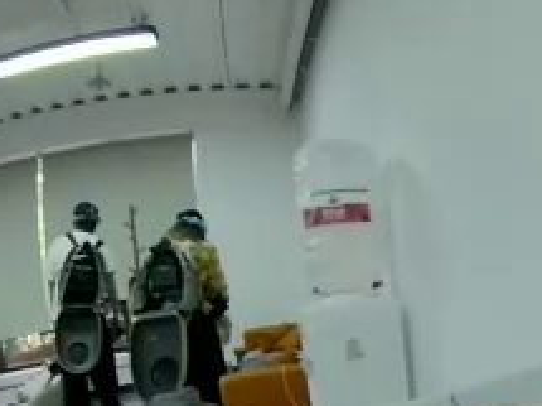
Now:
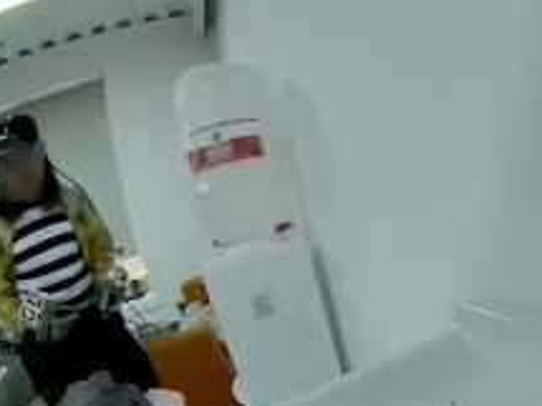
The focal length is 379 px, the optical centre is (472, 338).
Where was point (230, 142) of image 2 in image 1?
[344, 206]
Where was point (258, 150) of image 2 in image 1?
[366, 216]
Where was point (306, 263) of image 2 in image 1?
[395, 317]
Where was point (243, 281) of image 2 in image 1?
[339, 326]
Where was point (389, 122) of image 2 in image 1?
[508, 204]
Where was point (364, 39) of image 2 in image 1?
[489, 138]
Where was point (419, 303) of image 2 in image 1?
[517, 349]
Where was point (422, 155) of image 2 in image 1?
[538, 231]
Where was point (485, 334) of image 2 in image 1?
out of view
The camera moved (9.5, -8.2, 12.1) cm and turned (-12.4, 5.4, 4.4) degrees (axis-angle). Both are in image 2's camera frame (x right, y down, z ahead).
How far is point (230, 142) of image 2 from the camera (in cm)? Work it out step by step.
Same point in image 1: (344, 206)
Lens distortion: too large to triangulate
Estimated depth ≈ 82.0 cm
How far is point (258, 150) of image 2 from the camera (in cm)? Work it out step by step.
Same point in image 1: (366, 216)
Lens distortion: too large to triangulate
Estimated depth ≈ 87.3 cm
